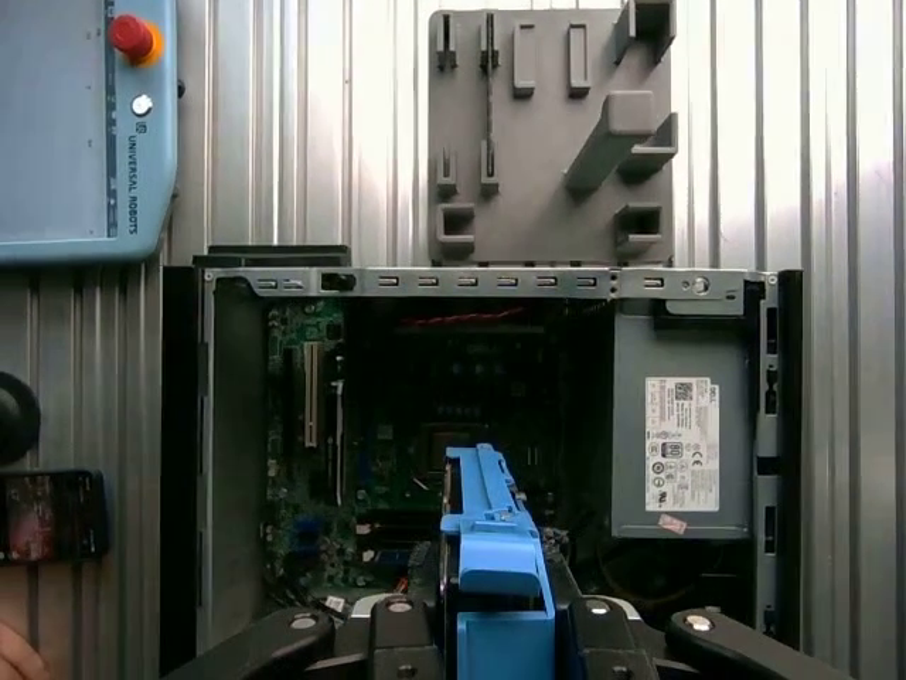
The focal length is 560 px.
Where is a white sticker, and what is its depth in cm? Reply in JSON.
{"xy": [680, 427], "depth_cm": 32.3}
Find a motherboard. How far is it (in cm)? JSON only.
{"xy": [412, 454], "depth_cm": 46.6}
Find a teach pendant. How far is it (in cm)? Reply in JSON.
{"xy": [85, 128], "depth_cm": 45.6}
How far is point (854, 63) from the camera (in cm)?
47.5
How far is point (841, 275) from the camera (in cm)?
47.2
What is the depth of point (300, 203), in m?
0.48
